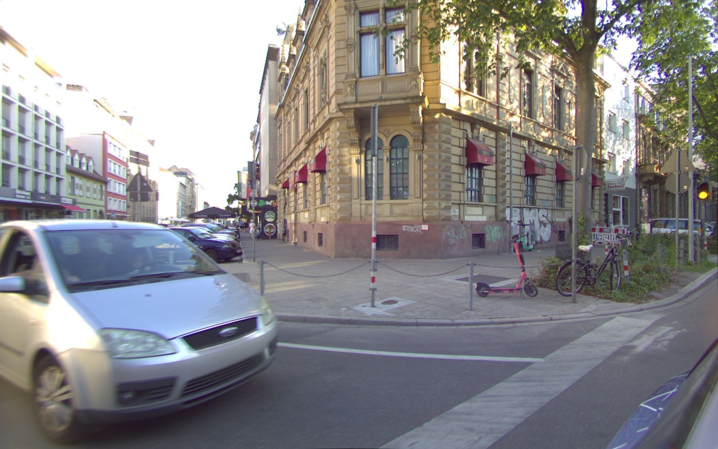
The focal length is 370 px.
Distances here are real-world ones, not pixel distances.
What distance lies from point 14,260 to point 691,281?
13.0 metres

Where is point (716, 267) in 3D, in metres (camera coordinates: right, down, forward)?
(11.41, 1.44, 11.70)

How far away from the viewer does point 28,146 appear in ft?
123

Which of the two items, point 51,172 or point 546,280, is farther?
point 51,172

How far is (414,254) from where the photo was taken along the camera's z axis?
12854mm

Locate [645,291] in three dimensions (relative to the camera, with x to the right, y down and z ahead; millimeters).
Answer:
(5848, 1369, 7447)

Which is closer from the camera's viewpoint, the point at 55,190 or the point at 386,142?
the point at 386,142

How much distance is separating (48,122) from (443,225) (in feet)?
160

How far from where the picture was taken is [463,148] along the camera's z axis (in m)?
13.8

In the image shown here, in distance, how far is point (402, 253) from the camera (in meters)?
13.0

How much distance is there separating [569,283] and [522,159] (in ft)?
34.1

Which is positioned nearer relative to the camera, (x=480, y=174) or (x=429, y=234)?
(x=429, y=234)

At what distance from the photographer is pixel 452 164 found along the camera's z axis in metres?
13.1

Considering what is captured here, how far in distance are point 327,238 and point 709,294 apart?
1100cm

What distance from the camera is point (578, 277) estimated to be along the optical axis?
6916 mm

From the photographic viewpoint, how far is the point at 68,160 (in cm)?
4864

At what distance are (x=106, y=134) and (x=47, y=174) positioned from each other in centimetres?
2028

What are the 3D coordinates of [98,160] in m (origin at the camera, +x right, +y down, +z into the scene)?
(-40.17, -9.07, 58.37)

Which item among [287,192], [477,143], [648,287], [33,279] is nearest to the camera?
[33,279]

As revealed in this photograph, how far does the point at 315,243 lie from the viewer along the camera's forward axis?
16.9m

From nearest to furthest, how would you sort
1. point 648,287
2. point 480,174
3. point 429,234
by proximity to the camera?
point 648,287, point 429,234, point 480,174

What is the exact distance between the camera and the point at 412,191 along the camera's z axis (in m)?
13.0

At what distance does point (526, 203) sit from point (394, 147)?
24.4ft
